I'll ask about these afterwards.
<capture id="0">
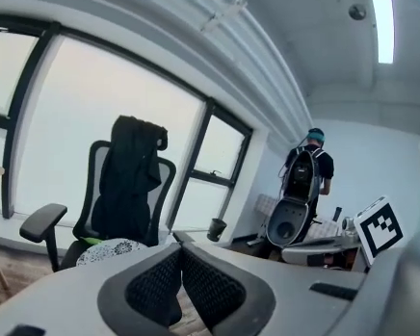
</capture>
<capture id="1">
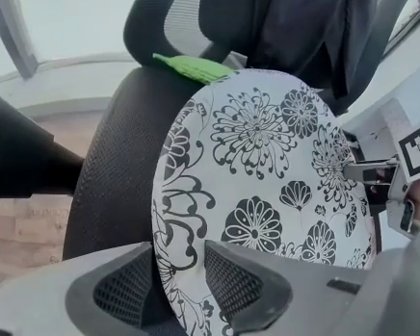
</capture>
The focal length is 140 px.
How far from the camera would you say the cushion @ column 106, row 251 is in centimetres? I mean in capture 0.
52
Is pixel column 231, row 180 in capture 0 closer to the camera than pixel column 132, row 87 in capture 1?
No
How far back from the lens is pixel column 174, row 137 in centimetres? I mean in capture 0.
148
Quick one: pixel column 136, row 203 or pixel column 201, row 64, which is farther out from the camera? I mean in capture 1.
pixel column 201, row 64
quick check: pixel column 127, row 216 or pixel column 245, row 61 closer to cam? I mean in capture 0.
pixel column 127, row 216
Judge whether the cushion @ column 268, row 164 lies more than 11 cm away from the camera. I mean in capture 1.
Yes
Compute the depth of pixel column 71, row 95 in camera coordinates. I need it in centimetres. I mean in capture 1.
45
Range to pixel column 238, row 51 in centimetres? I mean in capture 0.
110
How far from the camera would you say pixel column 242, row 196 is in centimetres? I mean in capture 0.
213
